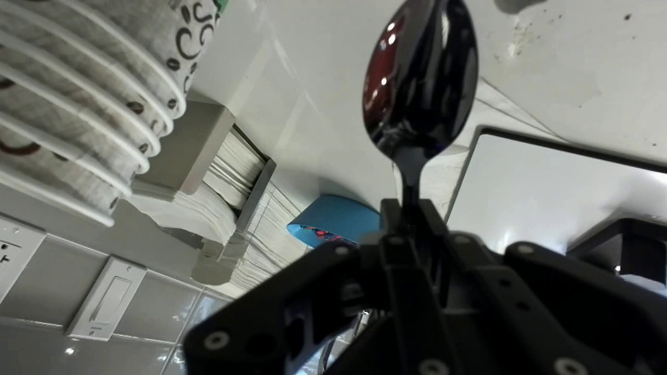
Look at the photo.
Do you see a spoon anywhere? Yes.
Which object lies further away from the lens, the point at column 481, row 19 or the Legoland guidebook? Legoland guidebook not visible.
